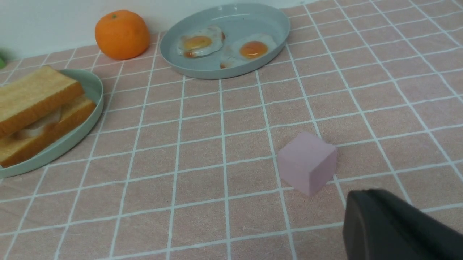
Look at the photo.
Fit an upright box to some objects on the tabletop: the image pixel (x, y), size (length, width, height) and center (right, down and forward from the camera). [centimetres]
pink cube: [307, 163]; [3.6, 3.4, 3.7]; [6.3, 3.2, 27.0] cm

